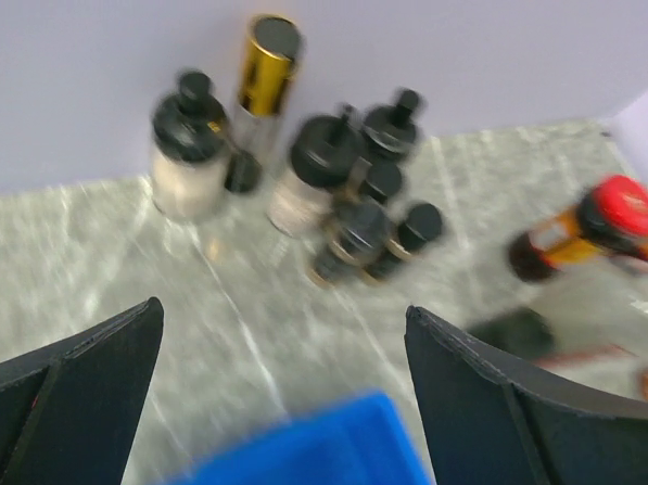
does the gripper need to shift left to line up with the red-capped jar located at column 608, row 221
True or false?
False.
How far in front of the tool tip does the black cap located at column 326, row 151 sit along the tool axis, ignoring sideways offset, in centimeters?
20.6 centimeters.
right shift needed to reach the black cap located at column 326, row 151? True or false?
True.
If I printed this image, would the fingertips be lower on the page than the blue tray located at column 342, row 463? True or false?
False.
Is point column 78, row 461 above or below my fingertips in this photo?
Below.
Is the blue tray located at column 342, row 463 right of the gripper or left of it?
Right.
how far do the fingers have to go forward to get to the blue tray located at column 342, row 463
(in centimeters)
1.4 centimeters.
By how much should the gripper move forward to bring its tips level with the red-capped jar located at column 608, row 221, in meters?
0.195 meters.
